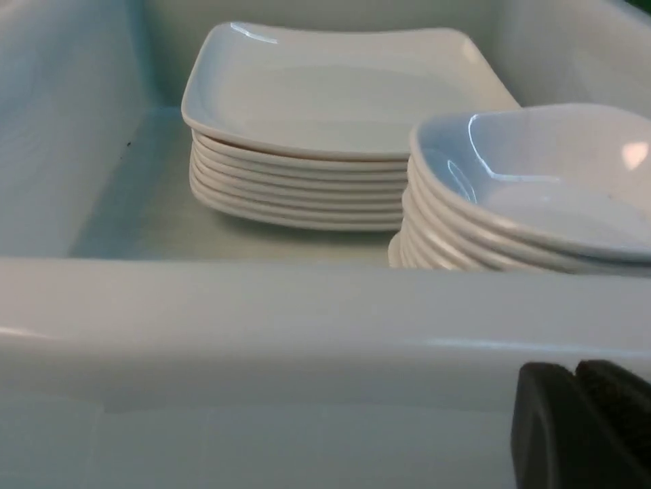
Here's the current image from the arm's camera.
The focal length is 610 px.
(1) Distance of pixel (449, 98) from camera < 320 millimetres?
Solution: Nope.
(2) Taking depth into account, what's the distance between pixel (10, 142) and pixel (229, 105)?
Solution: About 147 millimetres, straight-line.
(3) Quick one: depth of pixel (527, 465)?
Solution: 109 millimetres or so.
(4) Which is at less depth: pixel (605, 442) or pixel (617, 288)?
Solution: It's pixel (605, 442).
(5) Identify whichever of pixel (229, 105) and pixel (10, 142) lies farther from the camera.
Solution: Pixel (229, 105) lies farther out.
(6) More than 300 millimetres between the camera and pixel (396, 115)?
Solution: Yep.
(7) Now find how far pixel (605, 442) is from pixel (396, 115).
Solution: Just about 370 millimetres.
